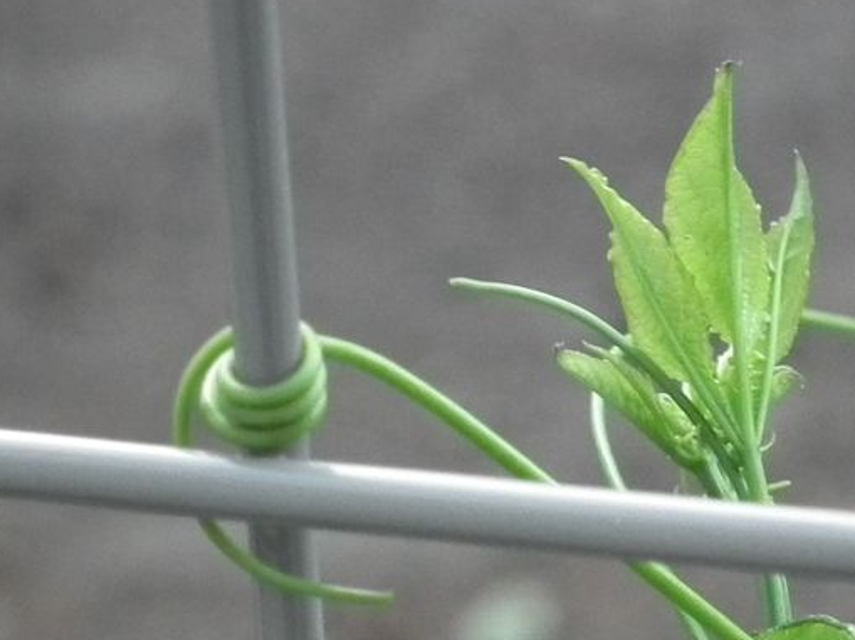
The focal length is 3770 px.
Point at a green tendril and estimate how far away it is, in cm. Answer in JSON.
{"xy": [259, 437], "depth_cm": 32.7}
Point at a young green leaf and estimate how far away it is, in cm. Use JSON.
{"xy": [721, 237], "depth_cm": 32.0}
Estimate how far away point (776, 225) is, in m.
0.326
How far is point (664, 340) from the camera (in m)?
0.322
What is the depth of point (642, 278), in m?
0.319
